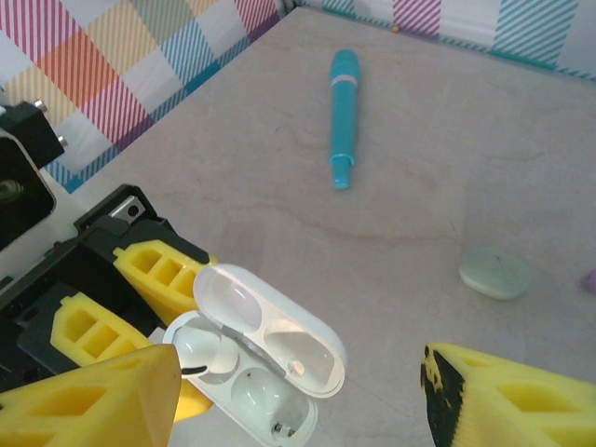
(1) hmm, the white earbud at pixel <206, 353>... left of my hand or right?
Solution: left
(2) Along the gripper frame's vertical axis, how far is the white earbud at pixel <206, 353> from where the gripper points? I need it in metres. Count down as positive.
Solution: 0.021
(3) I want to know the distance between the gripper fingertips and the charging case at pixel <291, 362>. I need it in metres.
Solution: 0.026
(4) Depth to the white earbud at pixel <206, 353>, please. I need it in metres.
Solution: 0.123
